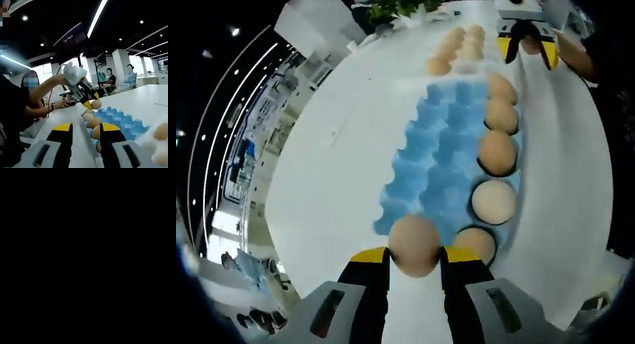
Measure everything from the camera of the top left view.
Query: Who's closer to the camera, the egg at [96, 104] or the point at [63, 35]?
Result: The egg at [96, 104].
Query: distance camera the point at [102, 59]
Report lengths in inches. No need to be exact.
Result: About 70 in.
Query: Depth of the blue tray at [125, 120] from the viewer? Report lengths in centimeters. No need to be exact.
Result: About 20 cm.
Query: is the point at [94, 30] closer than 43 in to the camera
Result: Nope.
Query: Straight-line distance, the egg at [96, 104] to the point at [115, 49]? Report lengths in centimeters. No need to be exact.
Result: About 488 cm.
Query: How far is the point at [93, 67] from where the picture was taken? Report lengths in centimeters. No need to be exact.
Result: About 474 cm.
